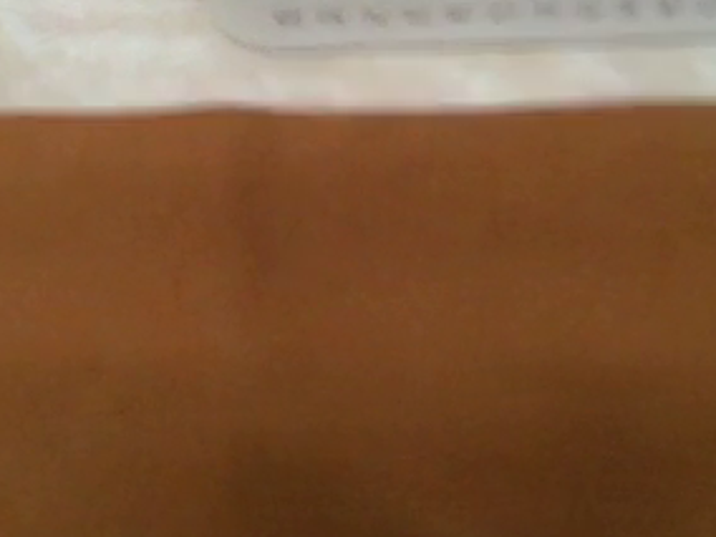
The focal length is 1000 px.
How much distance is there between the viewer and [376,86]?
25.2 cm

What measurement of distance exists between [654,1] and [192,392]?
0.15 m

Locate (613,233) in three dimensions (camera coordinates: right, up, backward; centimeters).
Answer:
(5.7, 0.8, -22.4)

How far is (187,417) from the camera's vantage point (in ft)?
0.64

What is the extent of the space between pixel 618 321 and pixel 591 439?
29 millimetres

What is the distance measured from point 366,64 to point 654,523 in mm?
133

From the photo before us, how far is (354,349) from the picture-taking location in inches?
8.06

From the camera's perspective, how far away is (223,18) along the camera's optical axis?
24.8cm

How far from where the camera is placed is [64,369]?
200 mm

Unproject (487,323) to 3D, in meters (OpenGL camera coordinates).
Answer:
(0.027, -0.011, -0.209)

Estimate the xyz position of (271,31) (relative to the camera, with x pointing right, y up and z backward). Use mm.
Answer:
(-22, 61, -250)

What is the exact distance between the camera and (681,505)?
18.7 cm

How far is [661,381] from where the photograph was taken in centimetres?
20.2

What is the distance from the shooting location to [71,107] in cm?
24.7

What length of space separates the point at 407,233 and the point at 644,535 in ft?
0.26

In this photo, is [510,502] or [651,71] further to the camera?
[651,71]

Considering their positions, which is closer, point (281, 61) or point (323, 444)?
point (323, 444)

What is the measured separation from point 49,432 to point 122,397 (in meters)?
0.01

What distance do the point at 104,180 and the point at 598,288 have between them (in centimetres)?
11.4

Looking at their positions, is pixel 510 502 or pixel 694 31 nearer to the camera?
pixel 510 502

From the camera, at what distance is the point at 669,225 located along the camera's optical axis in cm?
22.6
